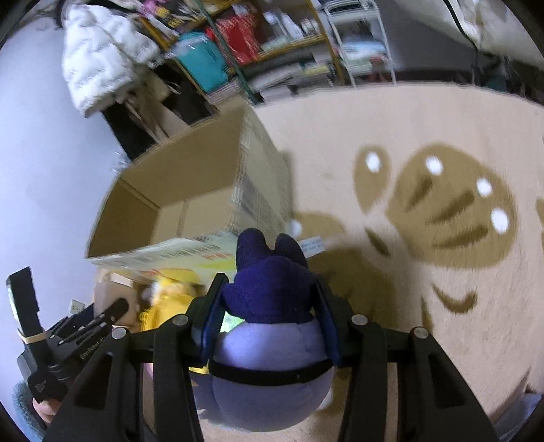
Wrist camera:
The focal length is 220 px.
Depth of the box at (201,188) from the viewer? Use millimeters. ~290 mm
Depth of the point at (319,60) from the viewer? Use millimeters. ~798 mm
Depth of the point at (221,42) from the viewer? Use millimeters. ~684 mm
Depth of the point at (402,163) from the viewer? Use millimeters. ~207 mm
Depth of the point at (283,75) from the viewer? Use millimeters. ~858 mm
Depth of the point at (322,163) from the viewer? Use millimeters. ~258 mm
